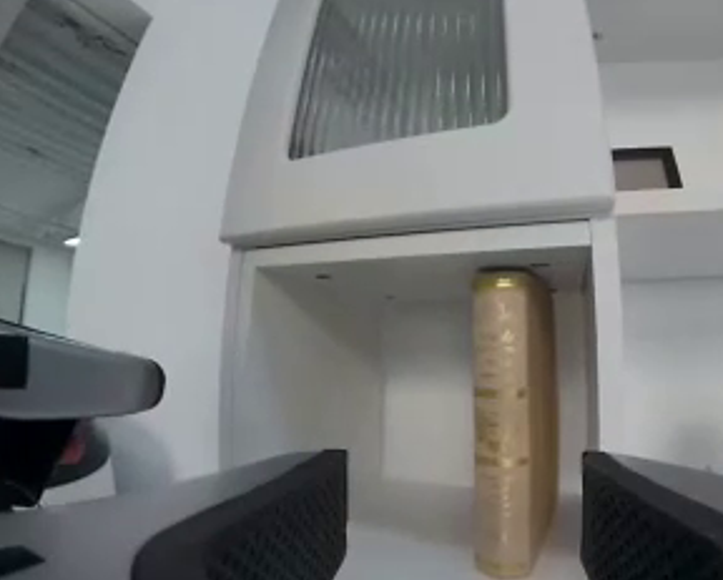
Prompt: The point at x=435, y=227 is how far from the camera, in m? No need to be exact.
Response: 0.23

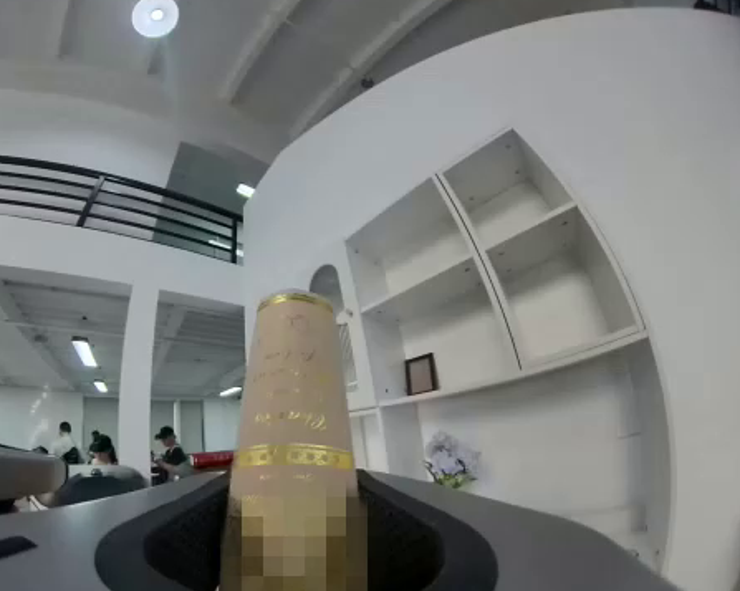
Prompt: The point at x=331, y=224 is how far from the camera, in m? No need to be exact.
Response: 1.51

